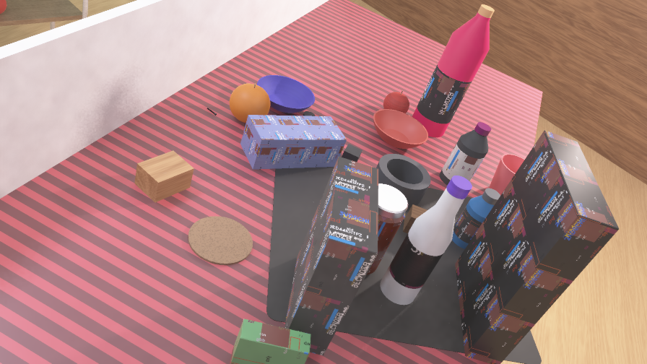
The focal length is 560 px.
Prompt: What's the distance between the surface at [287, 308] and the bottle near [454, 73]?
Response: 69.1 centimetres

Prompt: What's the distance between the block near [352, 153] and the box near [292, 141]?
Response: 16.0 centimetres

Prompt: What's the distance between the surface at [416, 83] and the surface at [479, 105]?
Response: 18.9 centimetres

